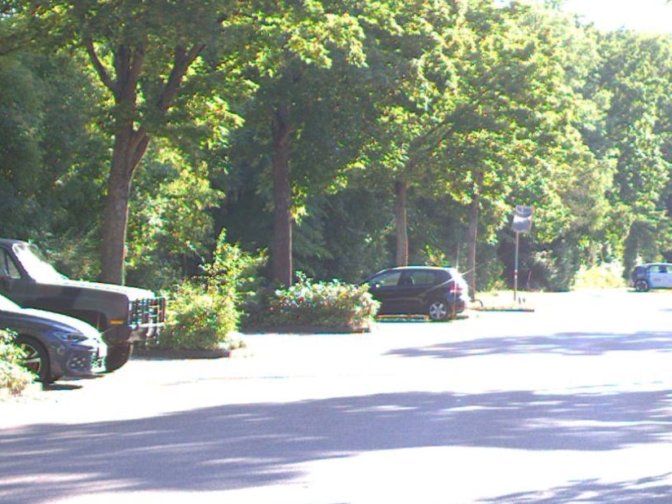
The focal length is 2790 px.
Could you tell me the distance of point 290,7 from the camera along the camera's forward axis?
5129 cm

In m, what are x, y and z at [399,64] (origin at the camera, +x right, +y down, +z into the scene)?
(1.38, -4.06, 60.81)

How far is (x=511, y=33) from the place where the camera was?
7974 centimetres

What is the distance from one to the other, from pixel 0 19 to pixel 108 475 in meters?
33.6

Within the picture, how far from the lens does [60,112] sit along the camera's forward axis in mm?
57813

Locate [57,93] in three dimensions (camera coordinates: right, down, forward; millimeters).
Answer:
(-5531, -3131, 56137)

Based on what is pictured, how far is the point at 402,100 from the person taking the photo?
68.3 metres

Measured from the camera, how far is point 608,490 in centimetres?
1741

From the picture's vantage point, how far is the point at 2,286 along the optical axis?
36107 millimetres

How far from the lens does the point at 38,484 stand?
1788 centimetres

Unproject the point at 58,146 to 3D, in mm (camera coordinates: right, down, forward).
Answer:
(-5509, -2083, 55951)

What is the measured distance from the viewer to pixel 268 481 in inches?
698

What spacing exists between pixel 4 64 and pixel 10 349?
77.1 feet

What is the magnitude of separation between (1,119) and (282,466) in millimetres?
36282

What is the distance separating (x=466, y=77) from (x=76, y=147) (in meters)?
10.4

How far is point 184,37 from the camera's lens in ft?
169
